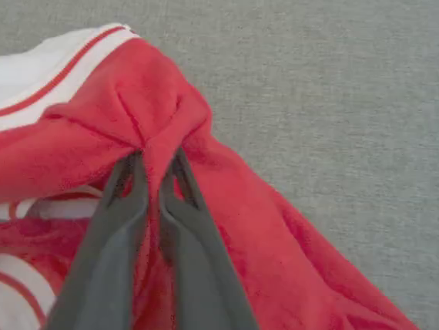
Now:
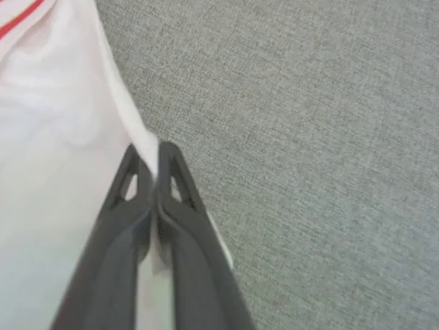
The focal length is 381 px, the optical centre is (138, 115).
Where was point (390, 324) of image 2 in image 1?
[201, 89]
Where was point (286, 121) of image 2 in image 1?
[110, 9]
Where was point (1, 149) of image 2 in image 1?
out of view
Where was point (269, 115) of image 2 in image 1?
[99, 10]
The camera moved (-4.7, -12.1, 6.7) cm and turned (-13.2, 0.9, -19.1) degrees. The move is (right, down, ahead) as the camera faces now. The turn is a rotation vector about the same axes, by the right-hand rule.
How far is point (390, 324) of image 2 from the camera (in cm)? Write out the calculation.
Same point in image 1: (201, 89)
Lens distortion: too large to triangulate
Depth ≈ 13.0 cm
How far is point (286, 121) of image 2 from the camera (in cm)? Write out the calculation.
Same point in image 1: (110, 9)
Lens distortion: small
Corrected for the turn = (110, 9) rotated by (13.2, -0.9, 19.1) degrees = (156, -97)
Shift in y = -97 − 121 = -218 px
Pixels from centre = -97 − 115 = -212 px
Depth = (focal length × move down − pixels from centre × move ahead) / shift = (381 × (-12.1) − (-212) × 6.7) / (-218) = (-4610.1 − (-1420.4)) / (-218) = -3189.7 / (-218) = 14.6 cm
